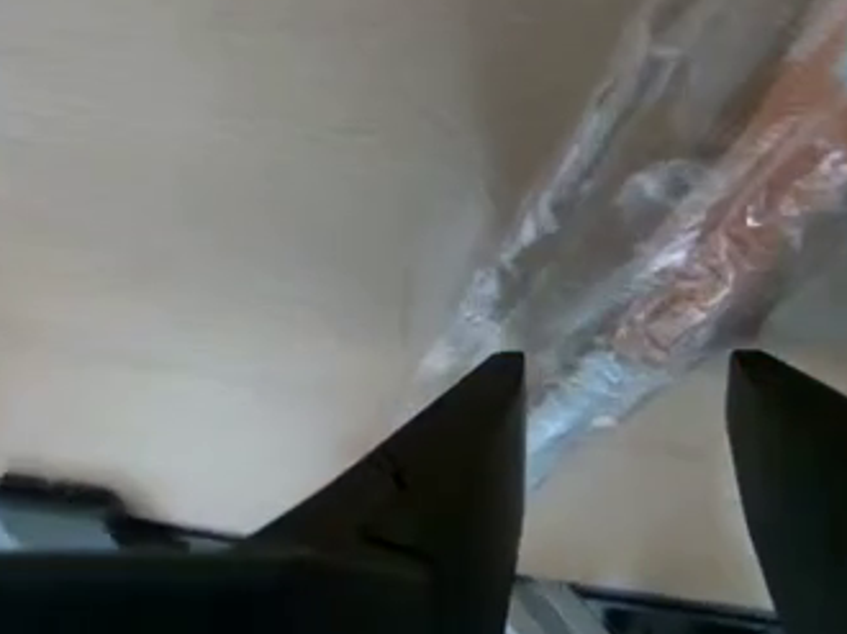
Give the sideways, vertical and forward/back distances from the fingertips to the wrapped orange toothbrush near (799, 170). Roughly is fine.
Move the gripper 16 millimetres right, 32 millimetres up and 13 millimetres back.
